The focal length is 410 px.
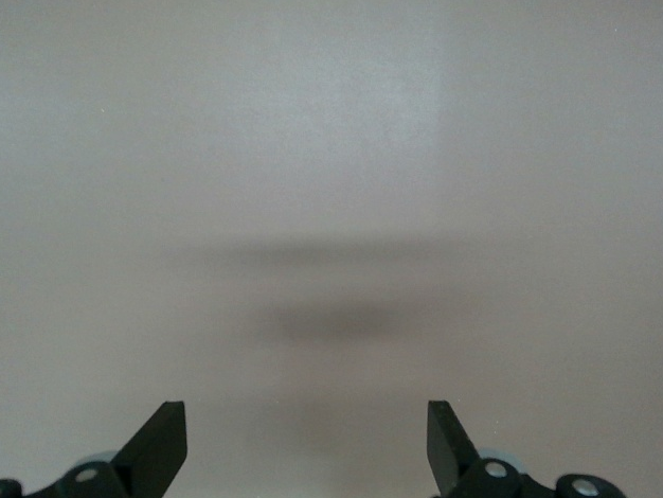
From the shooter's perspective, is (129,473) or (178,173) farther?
(178,173)

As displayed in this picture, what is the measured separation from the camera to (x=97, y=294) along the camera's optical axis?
1.673 ft

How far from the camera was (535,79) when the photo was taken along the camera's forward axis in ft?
1.469

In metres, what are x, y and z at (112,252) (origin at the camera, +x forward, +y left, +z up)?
(0.499, 0.266, -0.005)

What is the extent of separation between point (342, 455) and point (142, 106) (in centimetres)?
50.1

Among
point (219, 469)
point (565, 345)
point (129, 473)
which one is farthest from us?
point (219, 469)

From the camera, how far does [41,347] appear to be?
0.526 m

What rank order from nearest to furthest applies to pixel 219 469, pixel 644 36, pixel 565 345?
pixel 644 36 < pixel 565 345 < pixel 219 469

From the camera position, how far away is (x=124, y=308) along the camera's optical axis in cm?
51.3

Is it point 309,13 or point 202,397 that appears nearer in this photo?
point 309,13

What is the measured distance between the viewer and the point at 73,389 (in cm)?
53.7

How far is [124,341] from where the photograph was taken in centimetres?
52.2

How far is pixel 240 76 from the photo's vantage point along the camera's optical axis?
0.456 meters

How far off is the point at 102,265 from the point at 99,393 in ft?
0.578

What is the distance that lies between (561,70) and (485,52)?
86 mm

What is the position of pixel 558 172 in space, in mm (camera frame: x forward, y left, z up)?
(466, -260, 88)

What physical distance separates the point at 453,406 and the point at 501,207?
0.261 metres

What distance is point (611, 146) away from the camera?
459 mm

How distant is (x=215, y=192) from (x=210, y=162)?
0.034 metres

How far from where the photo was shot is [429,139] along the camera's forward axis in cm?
46.3

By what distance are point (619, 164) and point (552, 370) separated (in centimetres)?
26.0

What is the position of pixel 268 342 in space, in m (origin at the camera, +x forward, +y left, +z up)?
(0.516, 0.079, -0.118)

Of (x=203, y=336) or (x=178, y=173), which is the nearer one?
(x=178, y=173)
